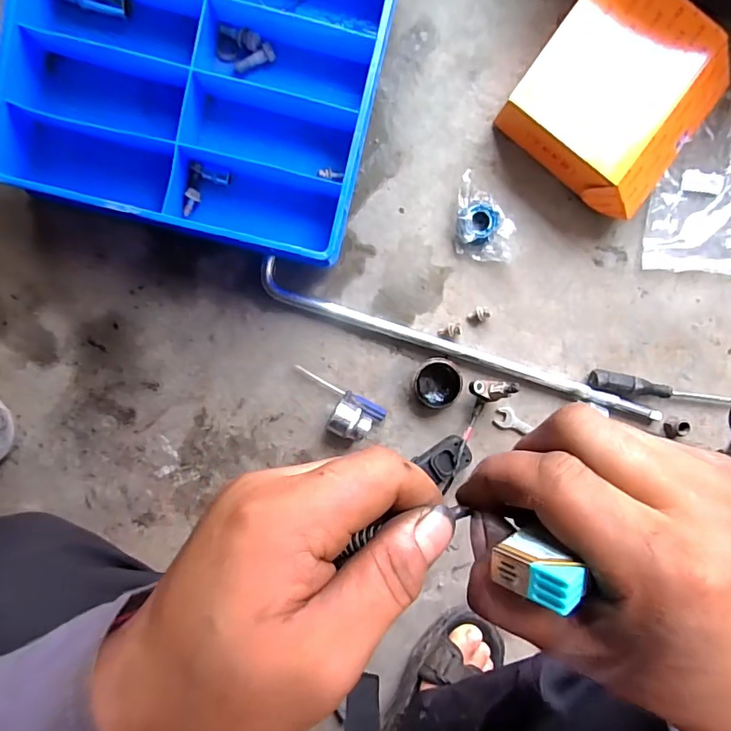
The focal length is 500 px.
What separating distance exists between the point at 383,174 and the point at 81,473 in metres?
0.500

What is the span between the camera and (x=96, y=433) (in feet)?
1.925

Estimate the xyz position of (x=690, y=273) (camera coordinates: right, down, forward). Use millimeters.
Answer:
(386, -106, 579)

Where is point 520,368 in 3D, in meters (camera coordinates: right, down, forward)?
(0.187, 0.007, 0.586)

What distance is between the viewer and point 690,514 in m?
0.141

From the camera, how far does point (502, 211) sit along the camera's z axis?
0.565m

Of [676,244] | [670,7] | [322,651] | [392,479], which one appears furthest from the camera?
[676,244]

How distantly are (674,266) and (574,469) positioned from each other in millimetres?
537

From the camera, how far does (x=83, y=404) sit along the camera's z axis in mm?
581

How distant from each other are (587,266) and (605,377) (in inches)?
5.17

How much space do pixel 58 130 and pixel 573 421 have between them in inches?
24.42

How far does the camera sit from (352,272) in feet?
1.903

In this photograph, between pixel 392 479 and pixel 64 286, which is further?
pixel 64 286

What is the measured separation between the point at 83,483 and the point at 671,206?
0.770m

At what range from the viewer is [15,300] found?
0.569 m

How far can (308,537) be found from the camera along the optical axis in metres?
0.150

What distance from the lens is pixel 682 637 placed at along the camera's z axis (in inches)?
5.17

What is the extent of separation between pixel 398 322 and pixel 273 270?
0.505ft

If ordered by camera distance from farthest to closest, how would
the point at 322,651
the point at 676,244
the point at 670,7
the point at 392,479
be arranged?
the point at 676,244, the point at 670,7, the point at 392,479, the point at 322,651

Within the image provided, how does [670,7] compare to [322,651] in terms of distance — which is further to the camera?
[670,7]

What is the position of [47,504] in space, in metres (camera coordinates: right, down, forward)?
(-0.382, 0.171, 0.605)

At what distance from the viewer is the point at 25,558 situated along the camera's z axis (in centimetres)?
27.1

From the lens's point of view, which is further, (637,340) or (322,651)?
(637,340)
